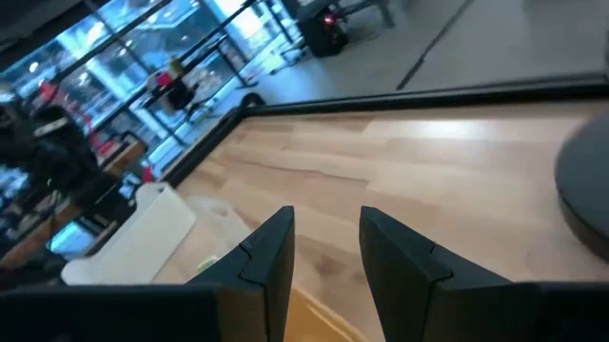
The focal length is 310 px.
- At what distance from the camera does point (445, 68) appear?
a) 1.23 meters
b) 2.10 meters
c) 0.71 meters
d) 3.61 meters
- b
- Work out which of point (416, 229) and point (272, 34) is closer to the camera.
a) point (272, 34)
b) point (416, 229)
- b
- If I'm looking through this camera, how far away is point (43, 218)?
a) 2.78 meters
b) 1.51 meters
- b
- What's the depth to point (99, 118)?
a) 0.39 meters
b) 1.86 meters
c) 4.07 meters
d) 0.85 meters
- c
